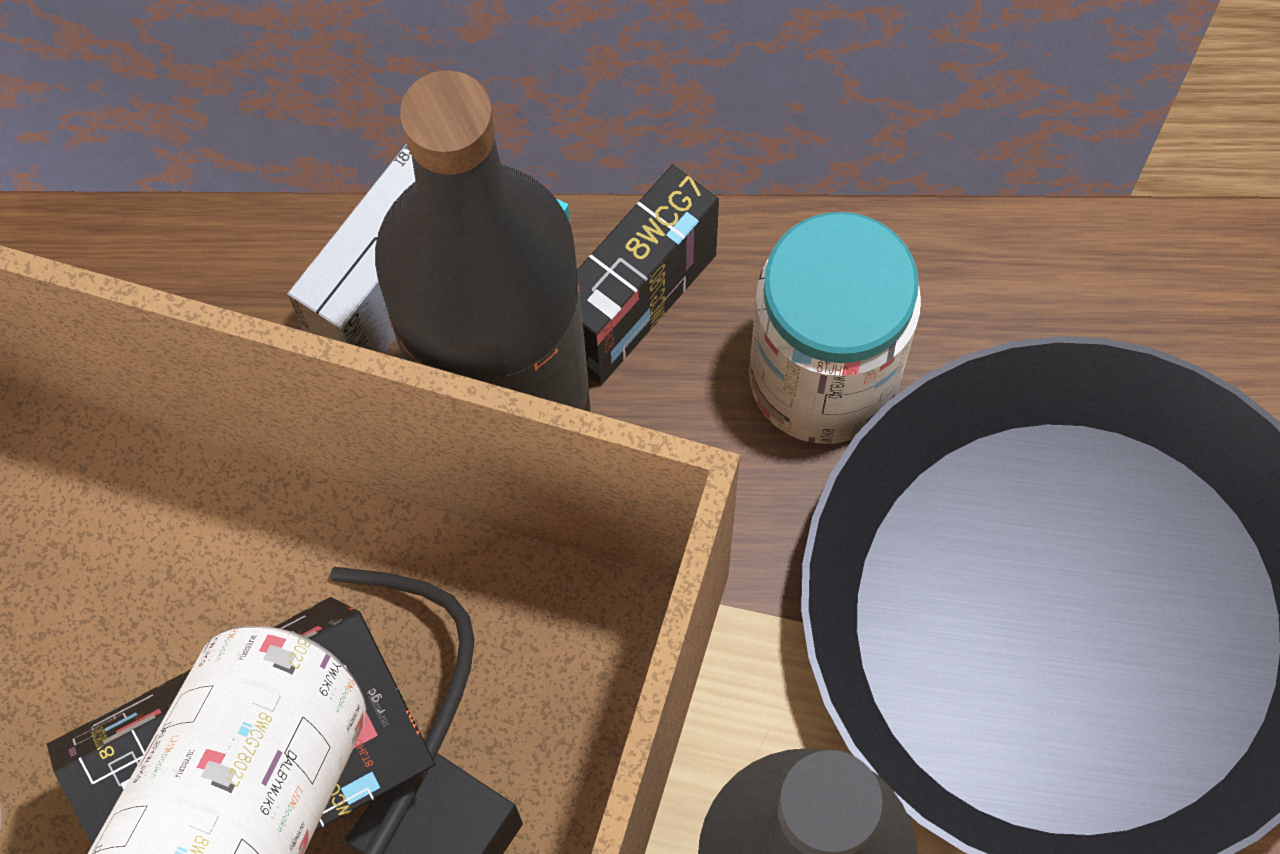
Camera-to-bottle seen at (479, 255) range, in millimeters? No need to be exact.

788mm

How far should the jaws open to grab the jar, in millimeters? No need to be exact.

66mm

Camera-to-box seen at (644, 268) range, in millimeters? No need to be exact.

963mm

